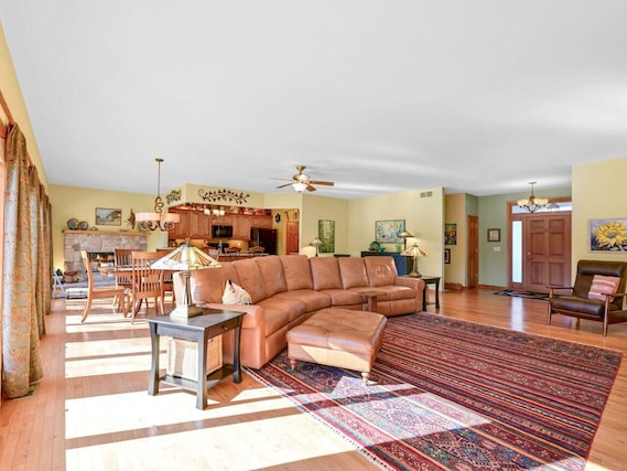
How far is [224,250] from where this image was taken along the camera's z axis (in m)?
10.4

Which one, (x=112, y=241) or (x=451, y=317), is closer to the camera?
(x=451, y=317)

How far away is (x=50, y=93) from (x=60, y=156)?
10.3 feet

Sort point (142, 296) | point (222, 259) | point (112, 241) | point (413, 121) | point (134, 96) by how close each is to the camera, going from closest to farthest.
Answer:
point (134, 96) → point (413, 121) → point (142, 296) → point (222, 259) → point (112, 241)

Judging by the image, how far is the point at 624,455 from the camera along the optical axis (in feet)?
6.95

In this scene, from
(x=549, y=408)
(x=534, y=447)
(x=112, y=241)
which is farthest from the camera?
(x=112, y=241)

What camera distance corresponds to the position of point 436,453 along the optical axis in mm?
2076

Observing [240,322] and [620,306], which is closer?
[240,322]

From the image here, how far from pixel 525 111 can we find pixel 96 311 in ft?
22.6

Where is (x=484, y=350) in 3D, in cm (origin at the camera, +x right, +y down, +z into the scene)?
(196, 132, 406)

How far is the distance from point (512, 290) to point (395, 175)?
4763 millimetres

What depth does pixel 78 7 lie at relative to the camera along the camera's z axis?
218 centimetres

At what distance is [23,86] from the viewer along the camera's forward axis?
3.34 meters

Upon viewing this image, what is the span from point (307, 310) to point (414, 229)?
18.5ft

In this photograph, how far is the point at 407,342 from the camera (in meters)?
4.27

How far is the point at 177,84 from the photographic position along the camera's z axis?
326 centimetres

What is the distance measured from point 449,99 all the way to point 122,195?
9.74m

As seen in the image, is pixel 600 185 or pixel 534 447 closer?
pixel 534 447

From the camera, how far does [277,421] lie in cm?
239

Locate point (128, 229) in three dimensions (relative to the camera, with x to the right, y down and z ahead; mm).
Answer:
(-5552, -164, 10338)

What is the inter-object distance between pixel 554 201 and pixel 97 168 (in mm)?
10490

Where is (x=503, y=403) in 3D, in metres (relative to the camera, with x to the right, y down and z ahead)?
(1.47, 1.30, 2.73)

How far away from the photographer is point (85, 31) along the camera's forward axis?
2.44 m
